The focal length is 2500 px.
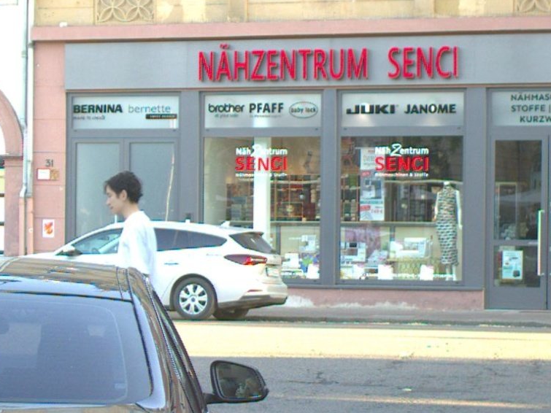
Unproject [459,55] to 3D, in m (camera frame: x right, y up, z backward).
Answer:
(2.92, 2.38, -40.03)

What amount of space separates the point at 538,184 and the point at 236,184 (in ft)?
17.0

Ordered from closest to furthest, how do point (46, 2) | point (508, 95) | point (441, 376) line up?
point (441, 376), point (508, 95), point (46, 2)

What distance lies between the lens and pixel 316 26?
40.7 metres

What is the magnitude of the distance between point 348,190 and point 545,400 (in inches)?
777

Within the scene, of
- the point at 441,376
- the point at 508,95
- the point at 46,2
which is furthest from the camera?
the point at 46,2

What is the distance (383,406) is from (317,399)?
26.7 inches

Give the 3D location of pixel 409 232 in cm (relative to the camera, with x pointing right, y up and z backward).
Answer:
(224, -42, -4175)

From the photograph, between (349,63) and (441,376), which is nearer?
(441,376)

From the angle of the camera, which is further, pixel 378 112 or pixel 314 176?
pixel 314 176

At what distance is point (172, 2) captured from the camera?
137ft

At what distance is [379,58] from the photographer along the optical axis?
133ft

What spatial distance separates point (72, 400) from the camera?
6359 mm

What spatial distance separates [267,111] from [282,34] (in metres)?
1.29

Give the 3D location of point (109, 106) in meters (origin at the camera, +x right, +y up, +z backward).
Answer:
(-2.80, 1.69, -42.21)

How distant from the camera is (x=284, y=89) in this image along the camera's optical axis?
4117 centimetres

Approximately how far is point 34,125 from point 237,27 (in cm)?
405

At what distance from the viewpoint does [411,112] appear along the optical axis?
133 feet

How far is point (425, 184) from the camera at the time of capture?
4326cm

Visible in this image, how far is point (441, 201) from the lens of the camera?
142 feet

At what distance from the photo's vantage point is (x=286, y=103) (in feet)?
135

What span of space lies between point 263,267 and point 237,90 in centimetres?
553
